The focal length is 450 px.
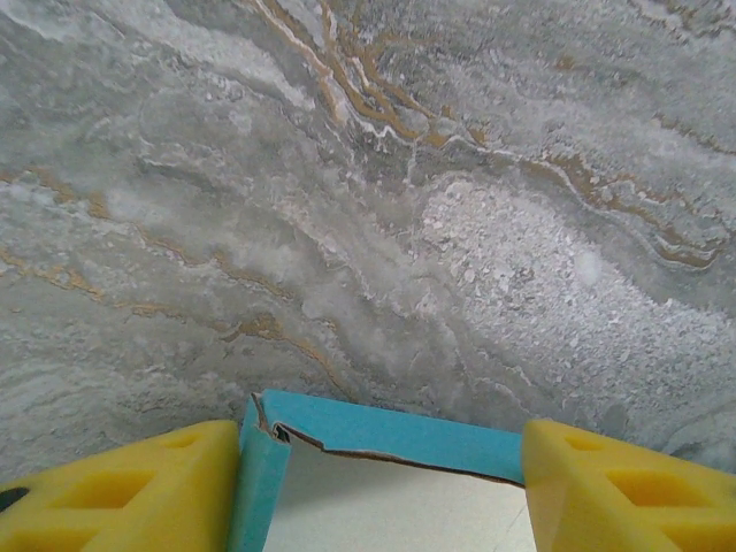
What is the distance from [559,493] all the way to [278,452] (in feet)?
0.161

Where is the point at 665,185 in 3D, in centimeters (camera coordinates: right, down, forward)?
(11.3, -3.5, 17.3)

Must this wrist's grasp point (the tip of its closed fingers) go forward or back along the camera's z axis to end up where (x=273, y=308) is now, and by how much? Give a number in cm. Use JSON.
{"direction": "forward", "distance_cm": 3.2}

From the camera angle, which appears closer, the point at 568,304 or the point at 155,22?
the point at 155,22

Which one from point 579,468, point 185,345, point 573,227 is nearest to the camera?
point 579,468

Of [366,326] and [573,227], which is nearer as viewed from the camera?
[366,326]

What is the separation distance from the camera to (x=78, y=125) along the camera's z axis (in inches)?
4.45

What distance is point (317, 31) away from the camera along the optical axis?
5.29 inches

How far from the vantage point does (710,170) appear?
181 millimetres

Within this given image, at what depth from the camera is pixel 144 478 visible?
6.9cm

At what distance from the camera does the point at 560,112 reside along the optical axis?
0.160 meters

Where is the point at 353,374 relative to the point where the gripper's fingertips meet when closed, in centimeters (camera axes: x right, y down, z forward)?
(-0.7, -0.7, 3.7)

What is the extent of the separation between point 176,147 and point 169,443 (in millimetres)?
78

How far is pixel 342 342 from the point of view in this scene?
0.425 feet

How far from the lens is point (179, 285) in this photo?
11.8 centimetres

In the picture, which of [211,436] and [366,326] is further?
[366,326]

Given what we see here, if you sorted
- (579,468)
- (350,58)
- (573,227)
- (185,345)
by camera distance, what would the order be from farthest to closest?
(573,227) > (350,58) > (185,345) > (579,468)

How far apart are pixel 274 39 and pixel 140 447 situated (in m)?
0.112

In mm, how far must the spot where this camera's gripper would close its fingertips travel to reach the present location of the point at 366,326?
45

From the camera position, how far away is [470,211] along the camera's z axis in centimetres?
14.6

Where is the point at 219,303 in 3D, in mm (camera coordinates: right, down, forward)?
(-41, 7, 120)

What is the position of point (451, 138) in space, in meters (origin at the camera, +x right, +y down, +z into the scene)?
(0.025, -0.045, 0.146)

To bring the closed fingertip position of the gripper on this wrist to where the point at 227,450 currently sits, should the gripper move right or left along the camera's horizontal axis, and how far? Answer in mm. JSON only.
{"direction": "left", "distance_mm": 29}

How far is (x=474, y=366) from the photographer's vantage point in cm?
14.2

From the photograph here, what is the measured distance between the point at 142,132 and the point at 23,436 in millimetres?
79

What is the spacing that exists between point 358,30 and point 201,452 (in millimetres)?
125
